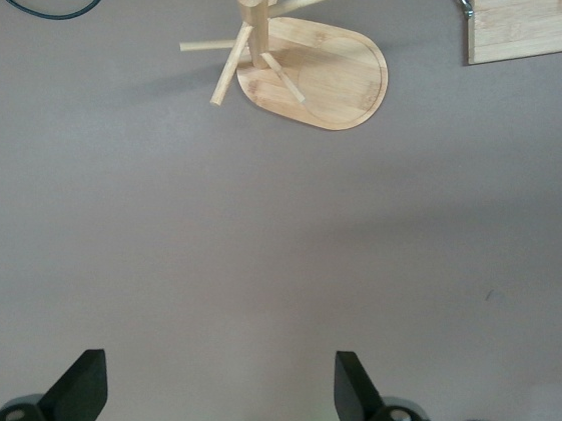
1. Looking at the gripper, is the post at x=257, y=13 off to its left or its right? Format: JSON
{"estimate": "right"}
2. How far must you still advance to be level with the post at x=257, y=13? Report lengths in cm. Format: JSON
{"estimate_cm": 17}
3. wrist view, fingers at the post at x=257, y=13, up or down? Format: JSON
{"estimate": "up"}
